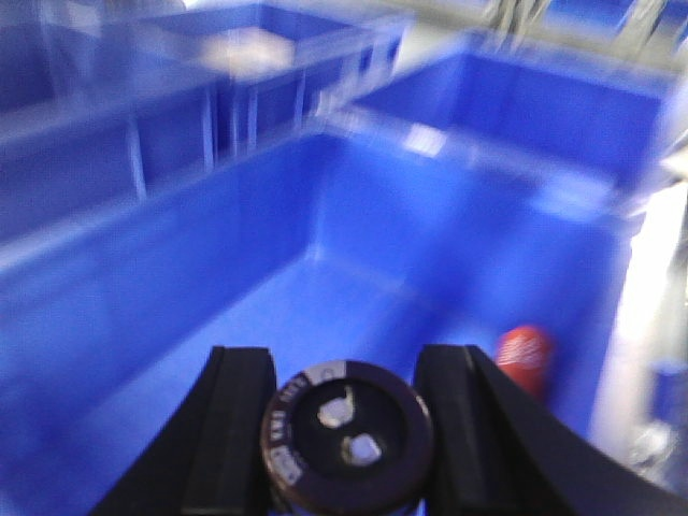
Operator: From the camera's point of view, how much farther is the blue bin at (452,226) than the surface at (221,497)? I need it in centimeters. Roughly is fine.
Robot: ~41 centimeters
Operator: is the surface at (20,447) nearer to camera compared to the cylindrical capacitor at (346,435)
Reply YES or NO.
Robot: NO
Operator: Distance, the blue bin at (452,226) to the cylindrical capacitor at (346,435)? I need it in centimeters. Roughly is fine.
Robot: ~41 centimeters
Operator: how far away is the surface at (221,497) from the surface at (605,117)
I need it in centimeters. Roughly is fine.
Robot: ~85 centimeters
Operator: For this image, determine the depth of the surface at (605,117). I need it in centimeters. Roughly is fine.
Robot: ~79 centimeters
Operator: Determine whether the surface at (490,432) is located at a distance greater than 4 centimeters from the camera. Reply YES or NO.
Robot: YES
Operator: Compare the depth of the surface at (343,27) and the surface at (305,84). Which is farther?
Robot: the surface at (343,27)
